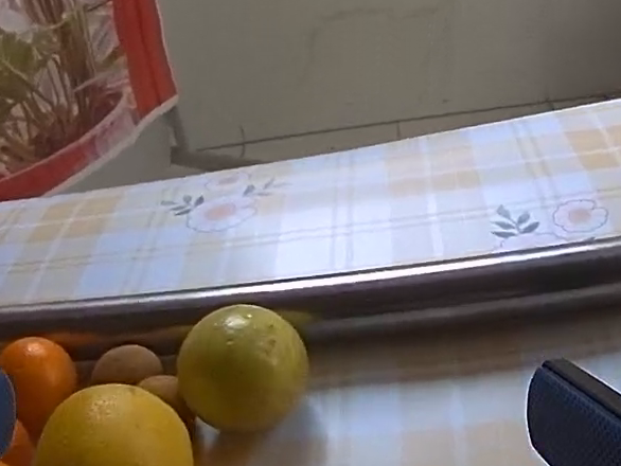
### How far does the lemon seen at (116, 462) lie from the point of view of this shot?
23.1 centimeters or so.

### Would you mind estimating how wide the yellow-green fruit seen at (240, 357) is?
I'd say 4.7 centimeters.

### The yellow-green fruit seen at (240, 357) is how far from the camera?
27.3 centimeters, roughly.

